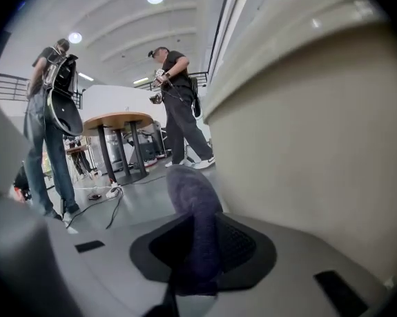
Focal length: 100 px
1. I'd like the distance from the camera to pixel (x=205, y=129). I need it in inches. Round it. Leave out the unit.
227
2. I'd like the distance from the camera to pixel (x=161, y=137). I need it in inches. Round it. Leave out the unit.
101
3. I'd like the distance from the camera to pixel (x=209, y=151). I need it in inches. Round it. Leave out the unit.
48
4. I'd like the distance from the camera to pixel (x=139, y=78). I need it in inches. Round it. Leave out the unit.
233
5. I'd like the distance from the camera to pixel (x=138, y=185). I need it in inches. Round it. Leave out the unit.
39
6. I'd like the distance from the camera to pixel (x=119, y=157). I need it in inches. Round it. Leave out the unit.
76
